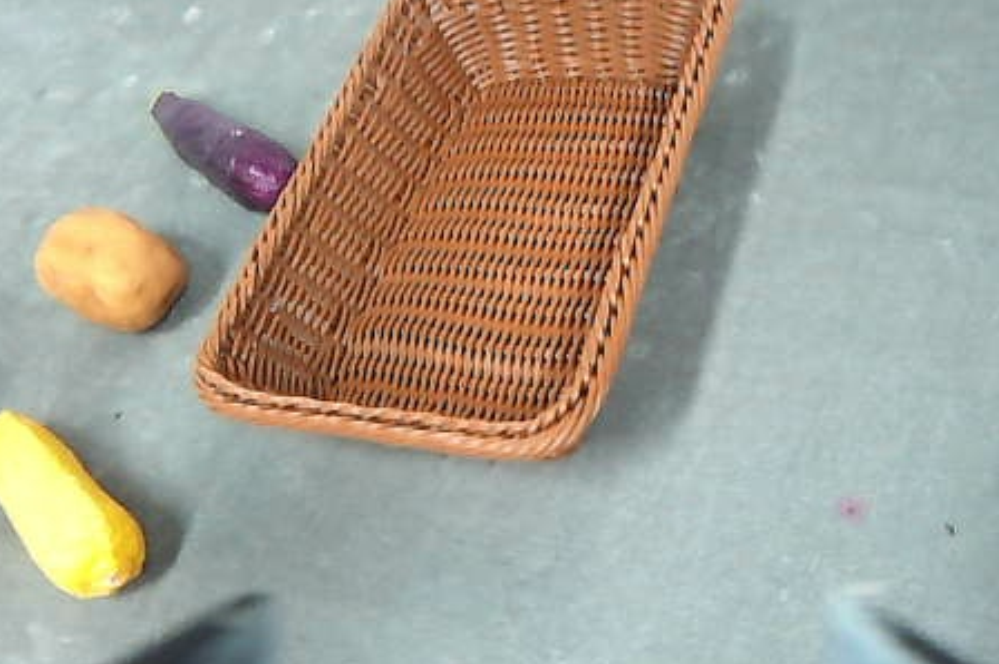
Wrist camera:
- forward gap from fingertips along the gripper's axis to the corn (mm): 292
- forward gap from fingertips along the gripper's axis to the basket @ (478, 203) (mm): 414
- L/R offset from the fingertips to the basket (mm; count right as positive): -48
- the corn left/right of gripper: left
